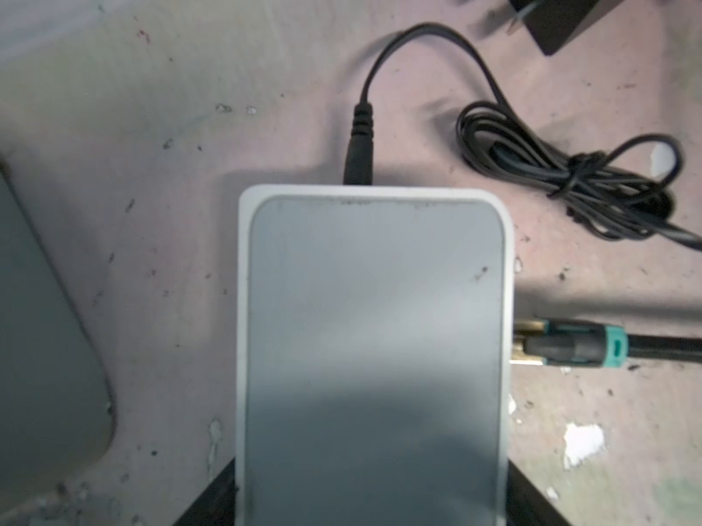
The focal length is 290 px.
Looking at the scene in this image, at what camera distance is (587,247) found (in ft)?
0.32

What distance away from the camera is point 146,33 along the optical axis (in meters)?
0.11

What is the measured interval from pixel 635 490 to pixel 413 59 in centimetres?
15.7

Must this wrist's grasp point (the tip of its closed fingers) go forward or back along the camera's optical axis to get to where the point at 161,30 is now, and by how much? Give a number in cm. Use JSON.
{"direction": "forward", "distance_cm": 1.8}

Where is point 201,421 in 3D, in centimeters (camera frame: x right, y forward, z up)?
(-5.0, 9.7, -5.0)

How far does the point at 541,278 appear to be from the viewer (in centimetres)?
9.6

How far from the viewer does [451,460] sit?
6.8 centimetres

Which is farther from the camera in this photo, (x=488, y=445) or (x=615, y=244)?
(x=615, y=244)

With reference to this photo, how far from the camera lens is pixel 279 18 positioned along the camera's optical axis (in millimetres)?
106

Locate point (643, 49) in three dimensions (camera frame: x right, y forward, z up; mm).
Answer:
(99, 101, 67)

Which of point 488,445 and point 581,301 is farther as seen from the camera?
point 581,301

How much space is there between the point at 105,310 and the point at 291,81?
9.4cm

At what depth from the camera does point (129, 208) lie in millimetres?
103

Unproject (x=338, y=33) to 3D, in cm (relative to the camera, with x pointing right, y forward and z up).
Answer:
(-0.4, 10.5, 7.1)

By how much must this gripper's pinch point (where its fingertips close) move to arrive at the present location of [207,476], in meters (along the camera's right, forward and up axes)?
(-0.052, 0.006, -0.008)

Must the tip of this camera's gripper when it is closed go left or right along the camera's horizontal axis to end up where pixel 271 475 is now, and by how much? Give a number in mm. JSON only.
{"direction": "left", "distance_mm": 23}

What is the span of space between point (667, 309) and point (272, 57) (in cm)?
15.5

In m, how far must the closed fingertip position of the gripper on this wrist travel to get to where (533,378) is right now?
0.06

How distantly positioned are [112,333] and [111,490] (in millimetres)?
49

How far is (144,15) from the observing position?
4.25 inches

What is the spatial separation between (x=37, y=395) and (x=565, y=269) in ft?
0.53

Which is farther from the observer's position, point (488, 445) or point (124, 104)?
point (124, 104)

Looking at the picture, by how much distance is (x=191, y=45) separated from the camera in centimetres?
10.7

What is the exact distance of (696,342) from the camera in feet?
0.26
